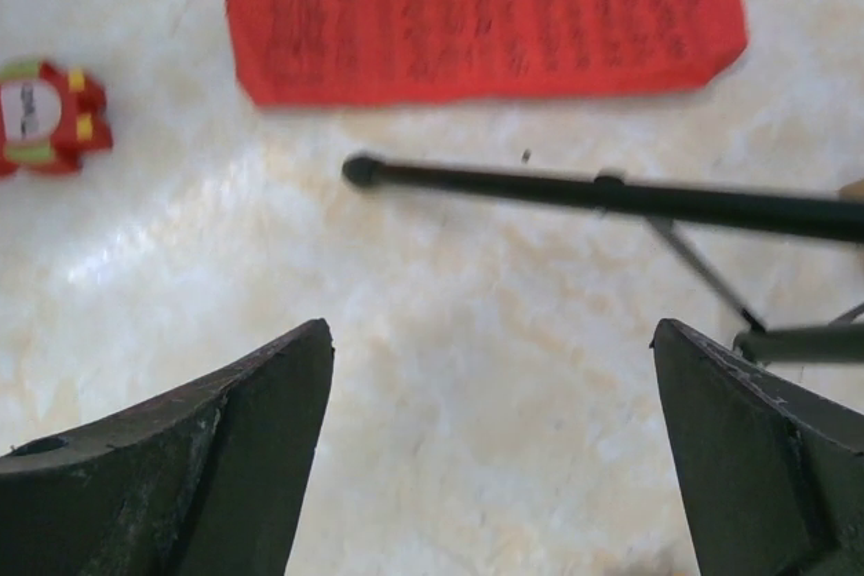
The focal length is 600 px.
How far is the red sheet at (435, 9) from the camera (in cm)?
34.2
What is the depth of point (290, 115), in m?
0.32
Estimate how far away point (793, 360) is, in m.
0.27
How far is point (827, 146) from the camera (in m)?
0.37
